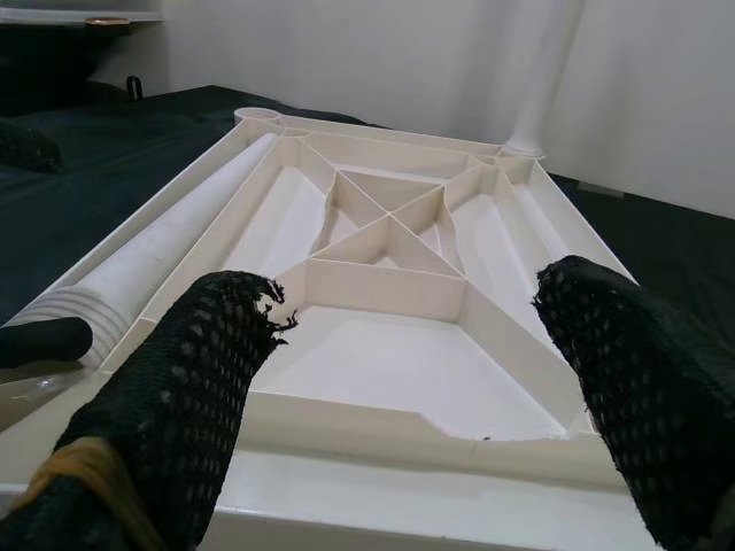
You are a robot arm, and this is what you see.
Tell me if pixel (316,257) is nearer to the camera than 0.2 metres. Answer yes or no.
no
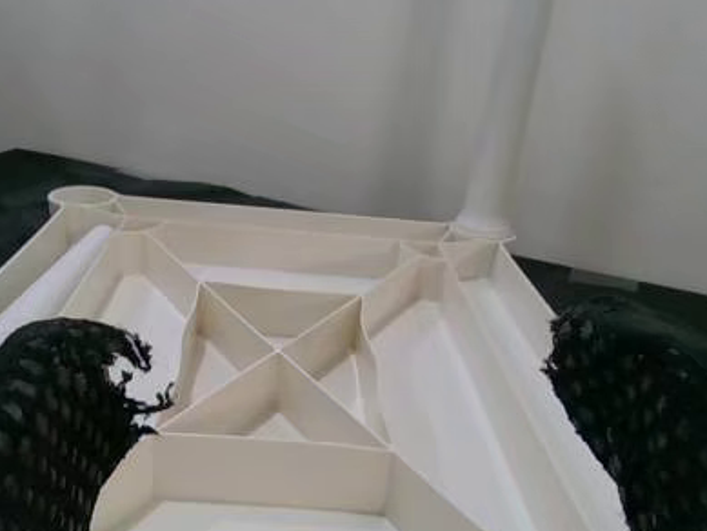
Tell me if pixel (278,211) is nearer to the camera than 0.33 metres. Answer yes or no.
no
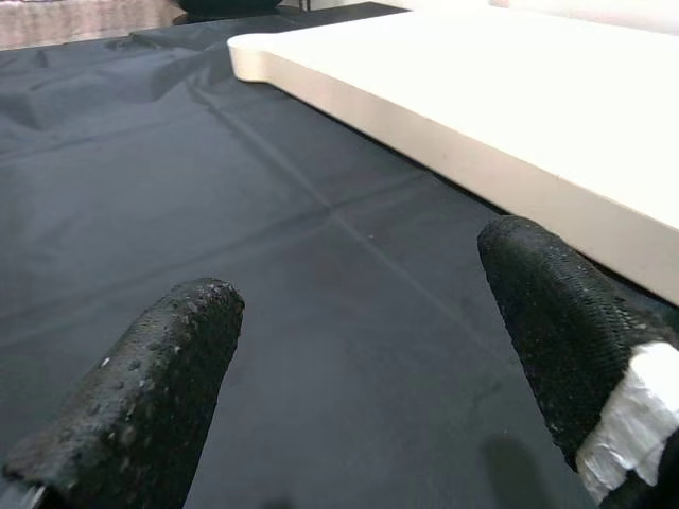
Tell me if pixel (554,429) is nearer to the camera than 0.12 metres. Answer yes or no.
yes
